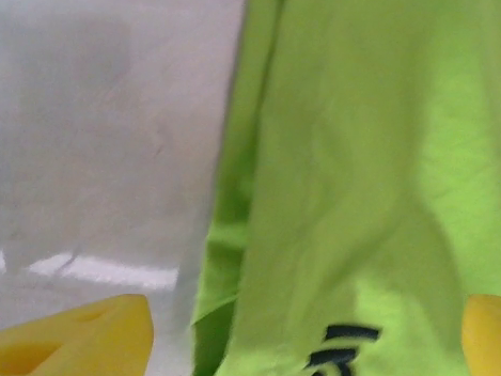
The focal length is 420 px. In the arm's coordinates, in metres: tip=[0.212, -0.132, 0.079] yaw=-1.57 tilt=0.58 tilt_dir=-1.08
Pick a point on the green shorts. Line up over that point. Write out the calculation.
Green shorts: pixel (417, 114)
Going straight down, the gripper lands at: (243, 255)
Offset right in the image ≈ 0.080 m
Offset up in the image ≈ 0.037 m
Image right, in the arm's axes = (cos(yaw), sin(yaw)) = (cos(-1.57), sin(-1.57)) = (0.001, -1.000)
Image up, in the arm's axes = (-sin(yaw), cos(yaw)) = (1.000, 0.001)
Move = offset right * image right + offset up * image up = 0.080 * (0.001, -1.000) + 0.037 * (1.000, 0.001) = (0.037, -0.080) m
Goal = tip + move = (0.212, -0.132) + (0.037, -0.080) = (0.249, -0.212) m
Length of the move = sqrt(0.037^2 + (-0.080)^2) = 0.088 m
Lined up already (within 0.02 m)? 0.088 >= 0.02, so no
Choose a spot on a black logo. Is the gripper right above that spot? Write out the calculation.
Black logo: pixel (342, 355)
Going straight down, the gripper lands at: (243, 255)
Offset right in the image ≈ 0.037 m
Offset up in the image ≈ -0.047 m
Image right, in the arm's axes = (cos(yaw), sin(yaw)) = (cos(-1.57), sin(-1.57)) = (0.001, -1.000)
Image up, in the arm's axes = (-sin(yaw), cos(yaw)) = (1.000, 0.001)
Move = offset right * image right + offset up * image up = 0.037 * (0.001, -1.000) + (-0.047) * (1.000, 0.001) = (-0.047, -0.037) m
Goal = tip + move = (0.212, -0.132) + (-0.047, -0.037) = (0.165, -0.169) m
Length of the move = sqrt((-0.047)^2 + (-0.037)^2) = 0.060 m
Lined up (within 0.02 m)? 0.060 >= 0.02, so no
